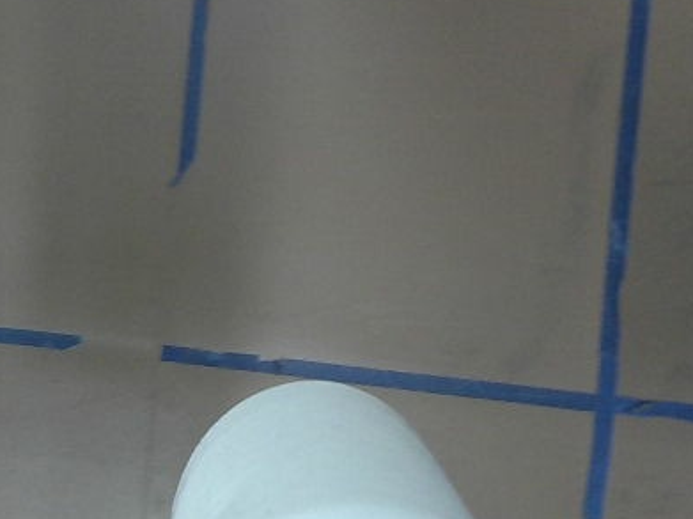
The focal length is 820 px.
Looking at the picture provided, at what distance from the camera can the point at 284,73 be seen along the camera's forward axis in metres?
0.483

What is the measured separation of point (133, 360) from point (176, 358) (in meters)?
0.027

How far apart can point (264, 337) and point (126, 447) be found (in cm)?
10.8

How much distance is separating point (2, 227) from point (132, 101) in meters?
0.113

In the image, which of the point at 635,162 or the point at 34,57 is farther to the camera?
the point at 34,57

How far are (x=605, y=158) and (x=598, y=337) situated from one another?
96 mm

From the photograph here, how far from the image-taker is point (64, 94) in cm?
49.8

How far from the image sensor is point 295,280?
0.474 m

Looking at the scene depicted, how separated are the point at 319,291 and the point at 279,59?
0.447ft

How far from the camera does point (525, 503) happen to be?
0.451 metres

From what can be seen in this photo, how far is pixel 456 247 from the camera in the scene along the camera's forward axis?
0.465 meters

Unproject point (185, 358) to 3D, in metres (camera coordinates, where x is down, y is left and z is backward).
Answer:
(0.059, 0.095, -0.479)

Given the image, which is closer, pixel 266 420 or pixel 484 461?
pixel 266 420

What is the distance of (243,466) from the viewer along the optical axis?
0.158 metres

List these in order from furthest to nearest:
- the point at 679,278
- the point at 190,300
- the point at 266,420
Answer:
the point at 190,300, the point at 679,278, the point at 266,420

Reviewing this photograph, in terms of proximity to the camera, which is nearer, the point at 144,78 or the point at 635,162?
the point at 635,162

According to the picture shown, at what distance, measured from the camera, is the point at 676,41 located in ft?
1.500

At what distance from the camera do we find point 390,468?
15.0 cm

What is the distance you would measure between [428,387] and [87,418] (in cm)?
20.5

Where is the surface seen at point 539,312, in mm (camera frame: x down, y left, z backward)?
(29, -104, -457)

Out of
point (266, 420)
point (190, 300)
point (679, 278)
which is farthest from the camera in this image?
point (190, 300)

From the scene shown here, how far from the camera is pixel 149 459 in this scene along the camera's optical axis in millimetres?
478

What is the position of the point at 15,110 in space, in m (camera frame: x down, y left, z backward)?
(-0.092, 0.205, -0.502)
